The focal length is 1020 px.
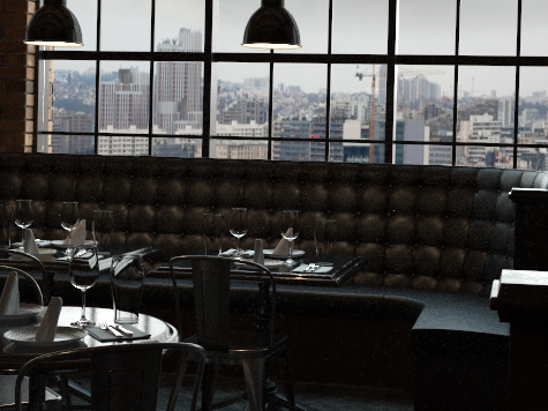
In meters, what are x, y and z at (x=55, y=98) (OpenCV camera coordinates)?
(-1.51, -0.74, 7.16)

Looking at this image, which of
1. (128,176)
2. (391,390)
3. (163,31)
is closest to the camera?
(391,390)

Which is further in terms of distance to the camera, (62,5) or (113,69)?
(113,69)

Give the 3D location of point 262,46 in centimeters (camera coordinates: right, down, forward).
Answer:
(-6, -77, 497)

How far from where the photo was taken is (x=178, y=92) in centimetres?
695

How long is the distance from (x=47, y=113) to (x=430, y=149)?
8.74 ft

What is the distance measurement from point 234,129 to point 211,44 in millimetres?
587

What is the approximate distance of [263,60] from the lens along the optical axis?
22.3ft

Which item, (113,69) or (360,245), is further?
(113,69)

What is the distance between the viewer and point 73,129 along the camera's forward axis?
7146 millimetres

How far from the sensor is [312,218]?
6151 millimetres

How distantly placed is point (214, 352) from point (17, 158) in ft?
9.37

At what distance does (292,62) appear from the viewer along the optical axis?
6738 millimetres

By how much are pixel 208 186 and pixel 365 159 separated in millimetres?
1076

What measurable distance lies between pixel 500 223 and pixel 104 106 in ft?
9.62

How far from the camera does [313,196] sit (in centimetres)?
617

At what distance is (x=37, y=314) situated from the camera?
11.1 feet

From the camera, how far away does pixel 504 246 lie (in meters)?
5.52

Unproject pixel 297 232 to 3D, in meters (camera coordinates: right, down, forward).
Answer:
(0.11, 0.13, 4.84)

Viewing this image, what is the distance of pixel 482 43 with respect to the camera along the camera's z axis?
6457 mm

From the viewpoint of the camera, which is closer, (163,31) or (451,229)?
(451,229)

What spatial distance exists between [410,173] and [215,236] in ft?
5.09

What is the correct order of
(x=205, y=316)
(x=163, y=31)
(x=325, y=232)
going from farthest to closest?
(x=163, y=31) → (x=325, y=232) → (x=205, y=316)
